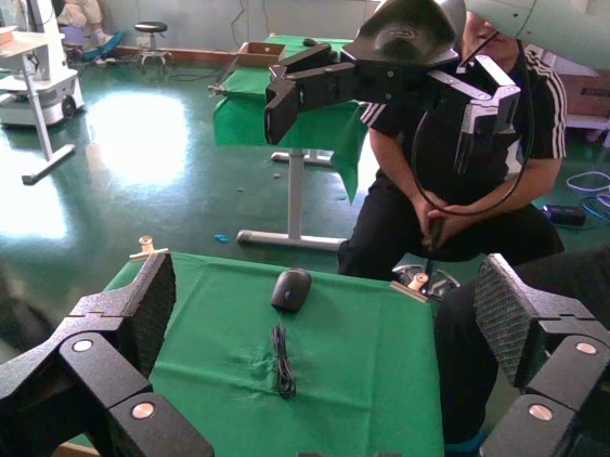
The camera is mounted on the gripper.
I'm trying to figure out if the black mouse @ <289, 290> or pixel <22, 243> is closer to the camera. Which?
black mouse @ <289, 290>
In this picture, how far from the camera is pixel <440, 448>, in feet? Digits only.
2.0
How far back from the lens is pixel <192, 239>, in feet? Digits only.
7.9
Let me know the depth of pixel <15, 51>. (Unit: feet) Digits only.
8.2
